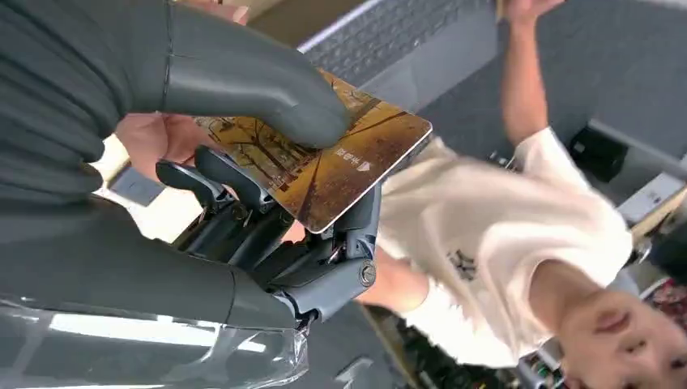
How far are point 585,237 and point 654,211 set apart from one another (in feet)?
6.846

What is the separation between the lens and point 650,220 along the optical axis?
2.168m

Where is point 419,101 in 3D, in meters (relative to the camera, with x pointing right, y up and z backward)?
(0.121, 0.154, -0.562)

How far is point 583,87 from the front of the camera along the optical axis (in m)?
2.239

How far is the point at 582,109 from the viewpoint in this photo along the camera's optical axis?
2401mm

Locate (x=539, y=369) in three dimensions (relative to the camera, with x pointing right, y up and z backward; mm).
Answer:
(993, -877, -1766)

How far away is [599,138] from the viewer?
2534mm

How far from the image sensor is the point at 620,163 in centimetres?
244.7

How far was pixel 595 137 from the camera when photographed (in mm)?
2554

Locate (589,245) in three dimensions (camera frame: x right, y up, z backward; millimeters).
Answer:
(447, -87, -633)

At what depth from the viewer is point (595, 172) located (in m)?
2.546

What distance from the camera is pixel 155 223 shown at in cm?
47.3

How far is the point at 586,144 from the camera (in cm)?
259.4
